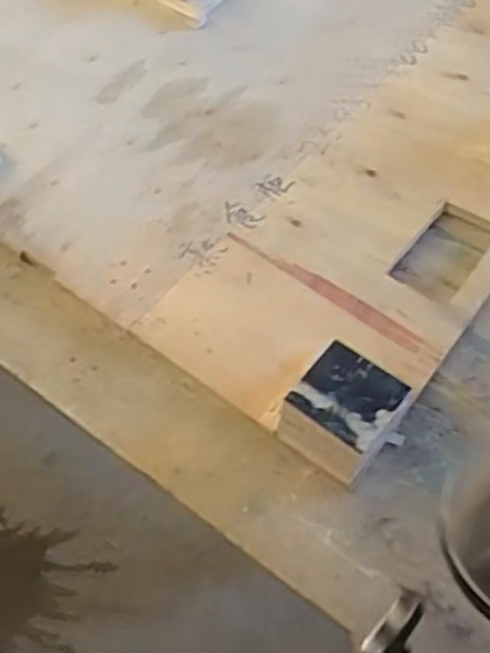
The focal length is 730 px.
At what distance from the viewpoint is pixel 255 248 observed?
85.0 centimetres

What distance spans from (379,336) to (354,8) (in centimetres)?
61.9

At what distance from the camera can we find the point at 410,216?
0.913 m

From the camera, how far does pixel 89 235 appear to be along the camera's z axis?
0.840 m

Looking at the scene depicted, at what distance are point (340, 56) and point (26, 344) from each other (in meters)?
0.626

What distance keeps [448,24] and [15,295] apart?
0.803 m

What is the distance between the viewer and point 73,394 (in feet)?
2.482

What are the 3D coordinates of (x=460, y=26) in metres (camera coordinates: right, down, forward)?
(0.340, -0.475, 1.167)

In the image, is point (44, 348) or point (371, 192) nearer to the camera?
point (44, 348)

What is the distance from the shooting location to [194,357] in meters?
0.774

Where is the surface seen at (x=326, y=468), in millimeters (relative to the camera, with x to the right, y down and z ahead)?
(77, 136, 716)

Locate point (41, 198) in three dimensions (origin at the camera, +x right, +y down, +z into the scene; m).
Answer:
(-0.247, -0.155, 0.871)

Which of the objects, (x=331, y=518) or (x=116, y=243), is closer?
(x=331, y=518)

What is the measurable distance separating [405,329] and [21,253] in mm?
447

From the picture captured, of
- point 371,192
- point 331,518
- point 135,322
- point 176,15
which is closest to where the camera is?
point 331,518

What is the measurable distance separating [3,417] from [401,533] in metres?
0.850

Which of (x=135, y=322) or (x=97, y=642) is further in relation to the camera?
(x=97, y=642)

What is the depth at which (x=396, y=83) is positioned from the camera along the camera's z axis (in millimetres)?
1065

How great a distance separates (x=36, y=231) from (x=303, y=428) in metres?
0.390

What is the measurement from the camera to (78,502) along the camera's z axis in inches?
49.75

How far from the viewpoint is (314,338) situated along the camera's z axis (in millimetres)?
797

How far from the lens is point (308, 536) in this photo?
700mm

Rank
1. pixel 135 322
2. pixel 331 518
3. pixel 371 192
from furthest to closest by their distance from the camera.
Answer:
pixel 371 192 → pixel 135 322 → pixel 331 518
